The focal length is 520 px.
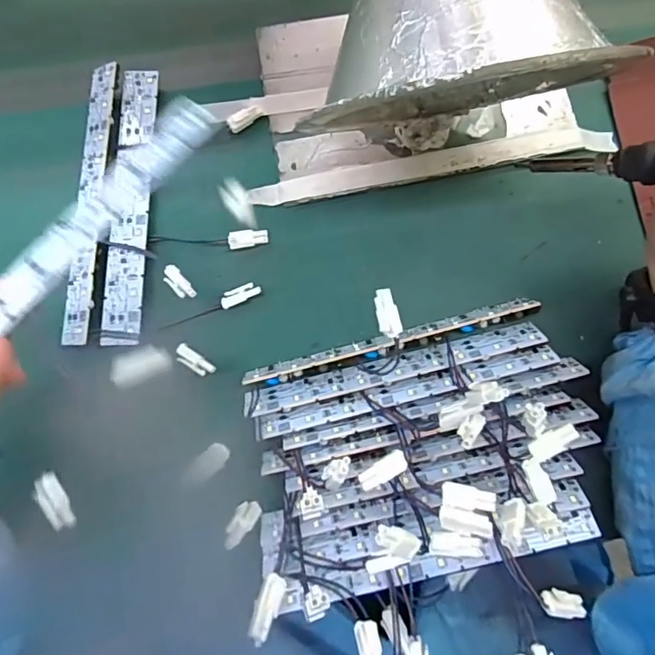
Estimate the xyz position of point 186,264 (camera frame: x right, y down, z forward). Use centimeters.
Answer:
(-9.1, -4.5, 34.3)

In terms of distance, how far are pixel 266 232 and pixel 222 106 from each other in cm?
10.3

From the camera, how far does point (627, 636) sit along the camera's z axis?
341mm

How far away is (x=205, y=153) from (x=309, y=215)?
3.41 inches

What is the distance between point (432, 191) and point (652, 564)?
0.26 m

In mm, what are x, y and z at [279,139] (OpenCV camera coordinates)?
(-33, -137, 352)

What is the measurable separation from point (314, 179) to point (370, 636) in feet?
0.87

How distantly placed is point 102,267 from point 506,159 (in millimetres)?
285

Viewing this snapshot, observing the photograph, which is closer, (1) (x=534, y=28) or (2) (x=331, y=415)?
(1) (x=534, y=28)

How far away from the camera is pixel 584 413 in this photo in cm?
32.5

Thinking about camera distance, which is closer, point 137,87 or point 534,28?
point 534,28

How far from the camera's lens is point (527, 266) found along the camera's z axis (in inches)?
13.82

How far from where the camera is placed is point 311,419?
1.079ft

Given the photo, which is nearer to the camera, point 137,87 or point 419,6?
point 419,6

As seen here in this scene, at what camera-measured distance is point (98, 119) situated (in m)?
0.34

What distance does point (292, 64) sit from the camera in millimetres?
355

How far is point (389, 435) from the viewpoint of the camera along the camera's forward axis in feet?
1.08

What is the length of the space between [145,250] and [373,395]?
6.93 inches

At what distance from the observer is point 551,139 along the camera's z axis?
0.34 metres

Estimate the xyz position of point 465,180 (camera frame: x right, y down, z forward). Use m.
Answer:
(0.100, -0.108, 0.354)

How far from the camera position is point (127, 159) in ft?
1.13
